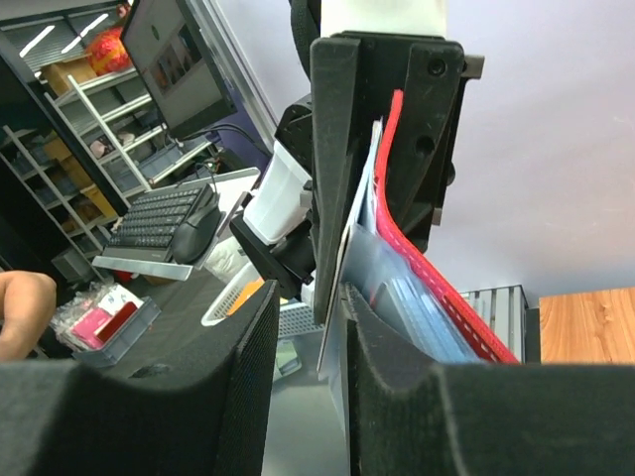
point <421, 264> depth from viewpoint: 13 centimetres
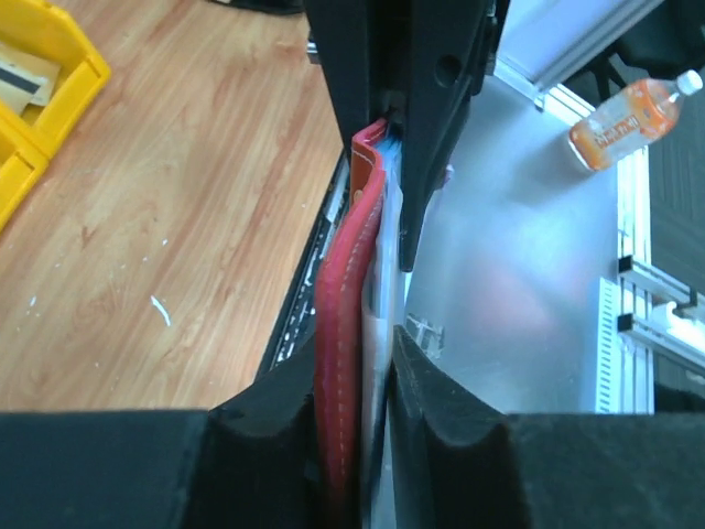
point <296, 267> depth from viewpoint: 55 centimetres
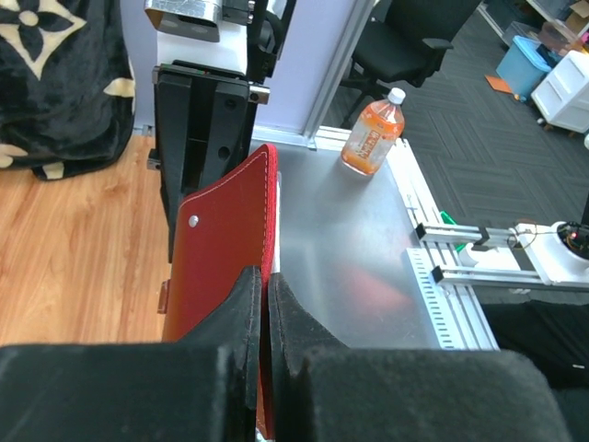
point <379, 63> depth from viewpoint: 229 centimetres
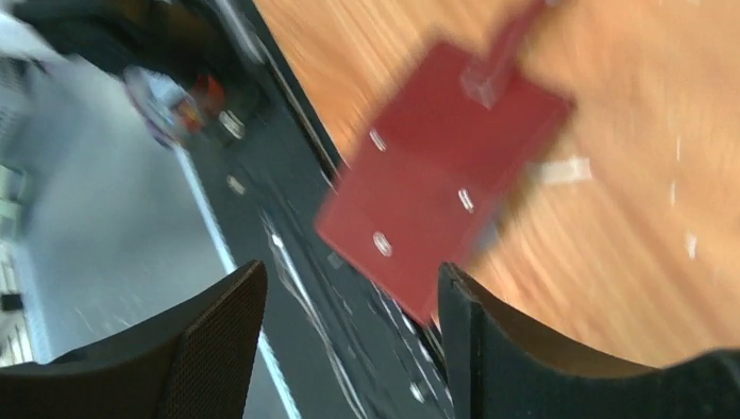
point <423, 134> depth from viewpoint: 28 centimetres
